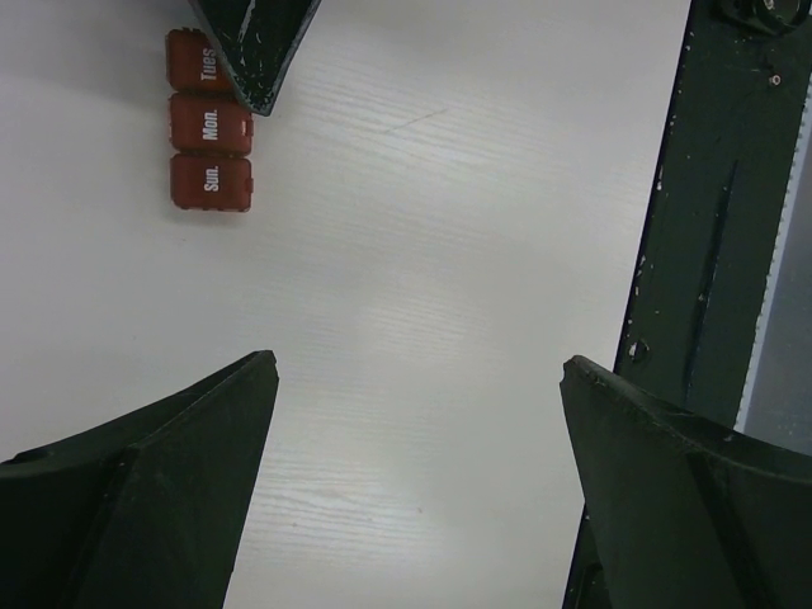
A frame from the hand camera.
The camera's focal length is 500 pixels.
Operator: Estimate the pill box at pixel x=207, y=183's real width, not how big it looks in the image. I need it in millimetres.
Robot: 27
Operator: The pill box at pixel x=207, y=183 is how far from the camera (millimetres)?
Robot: 256
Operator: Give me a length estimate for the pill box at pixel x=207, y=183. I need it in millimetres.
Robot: 41
